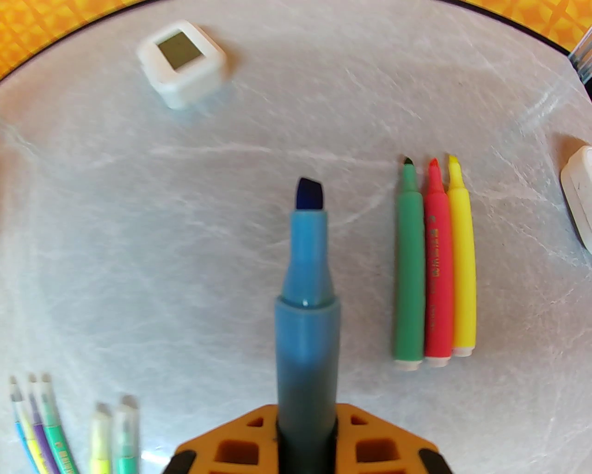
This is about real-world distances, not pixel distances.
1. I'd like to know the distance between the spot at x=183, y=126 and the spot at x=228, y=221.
Approximately 8.3 centimetres.
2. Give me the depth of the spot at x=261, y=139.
Estimated at 18.8 centimetres.
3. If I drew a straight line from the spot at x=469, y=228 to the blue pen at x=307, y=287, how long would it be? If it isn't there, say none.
The distance is about 13.5 centimetres.
